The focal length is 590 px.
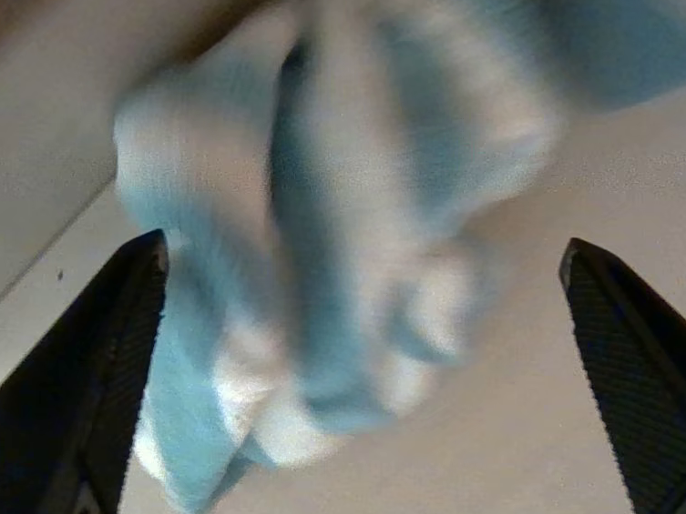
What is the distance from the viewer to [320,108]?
19.8 cm

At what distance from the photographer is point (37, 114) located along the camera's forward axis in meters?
0.17

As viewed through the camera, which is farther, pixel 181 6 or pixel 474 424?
pixel 474 424

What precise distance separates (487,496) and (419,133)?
0.675 feet

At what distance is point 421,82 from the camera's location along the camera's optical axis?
0.20 m

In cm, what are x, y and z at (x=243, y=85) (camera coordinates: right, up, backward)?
(-3.4, 5.8, -19.8)

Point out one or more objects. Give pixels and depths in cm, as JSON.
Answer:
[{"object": "crumpled cloth", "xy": [329, 213], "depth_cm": 20.1}]

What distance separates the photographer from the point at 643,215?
33.1 cm

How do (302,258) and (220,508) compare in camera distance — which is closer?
(302,258)

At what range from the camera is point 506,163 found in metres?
0.23

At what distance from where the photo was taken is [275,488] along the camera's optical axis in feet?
0.95

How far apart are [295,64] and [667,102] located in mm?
234

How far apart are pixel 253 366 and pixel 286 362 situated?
21mm

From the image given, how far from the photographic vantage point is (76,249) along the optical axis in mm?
271

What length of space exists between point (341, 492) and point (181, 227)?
0.17 meters

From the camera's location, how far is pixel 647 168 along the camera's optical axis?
331mm

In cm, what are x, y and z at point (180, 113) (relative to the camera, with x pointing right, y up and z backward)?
(-5.4, 4.8, -19.6)
